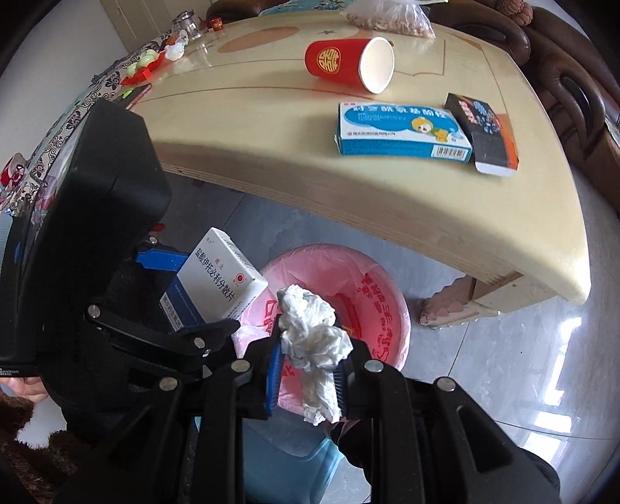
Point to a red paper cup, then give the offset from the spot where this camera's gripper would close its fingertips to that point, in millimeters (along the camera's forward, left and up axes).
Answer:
(349, 64), offset (45, -41, 233)

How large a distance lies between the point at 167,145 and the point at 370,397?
1.118 feet

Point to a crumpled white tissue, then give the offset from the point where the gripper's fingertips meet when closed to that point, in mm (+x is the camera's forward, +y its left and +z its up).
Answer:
[312, 333], offset (-33, -1, 6)

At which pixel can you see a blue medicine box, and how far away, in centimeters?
(403,132), 15.5 centimeters

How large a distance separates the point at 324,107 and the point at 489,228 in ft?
0.644

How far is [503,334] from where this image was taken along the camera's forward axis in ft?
1.594

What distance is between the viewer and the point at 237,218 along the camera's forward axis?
75.2 cm

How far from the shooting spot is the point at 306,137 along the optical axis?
19.8cm

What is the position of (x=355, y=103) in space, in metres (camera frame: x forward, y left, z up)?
(0.180, -0.045, 0.145)

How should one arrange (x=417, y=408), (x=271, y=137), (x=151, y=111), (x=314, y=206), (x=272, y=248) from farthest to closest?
(x=272, y=248), (x=151, y=111), (x=314, y=206), (x=271, y=137), (x=417, y=408)

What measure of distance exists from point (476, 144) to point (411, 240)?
0.389 ft

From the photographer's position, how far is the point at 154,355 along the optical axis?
0.096 meters

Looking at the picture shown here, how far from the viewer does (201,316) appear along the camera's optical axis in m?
0.157

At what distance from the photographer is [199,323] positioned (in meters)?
0.157

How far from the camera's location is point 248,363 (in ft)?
0.261

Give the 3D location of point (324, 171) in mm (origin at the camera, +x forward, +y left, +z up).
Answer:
(186, -14, 74)

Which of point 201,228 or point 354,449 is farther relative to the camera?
point 201,228

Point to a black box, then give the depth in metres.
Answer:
[481, 132], 0.142 metres

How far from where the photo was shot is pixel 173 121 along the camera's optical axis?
26.2cm

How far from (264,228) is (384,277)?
0.473 meters

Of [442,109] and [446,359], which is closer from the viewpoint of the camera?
[442,109]
